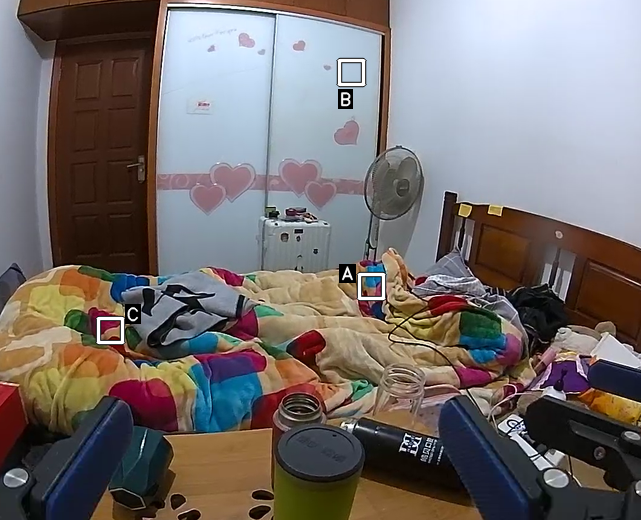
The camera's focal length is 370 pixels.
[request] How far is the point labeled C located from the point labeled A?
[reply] About 2.8 ft.
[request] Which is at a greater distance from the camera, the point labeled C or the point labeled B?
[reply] The point labeled B.
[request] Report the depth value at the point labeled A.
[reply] About 4.1 ft.
